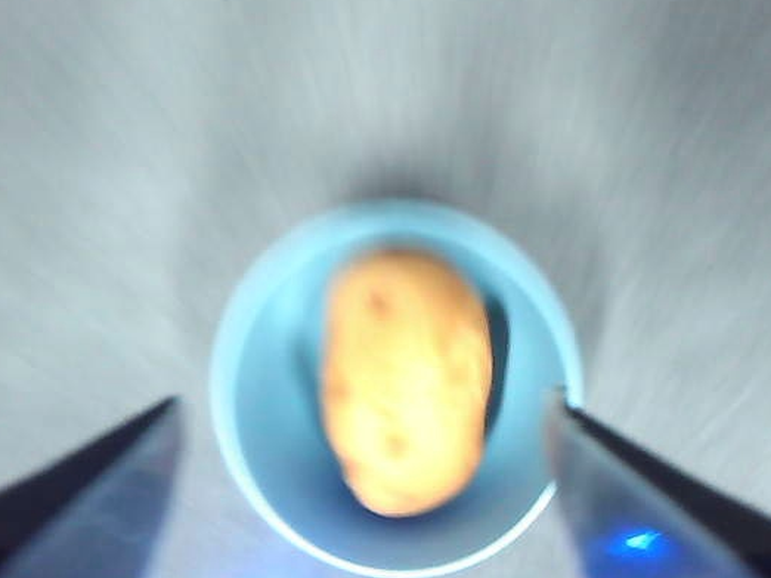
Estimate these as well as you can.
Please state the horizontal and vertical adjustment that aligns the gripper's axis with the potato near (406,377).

11 mm to the right, 36 mm down

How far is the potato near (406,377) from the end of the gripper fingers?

around 87 mm

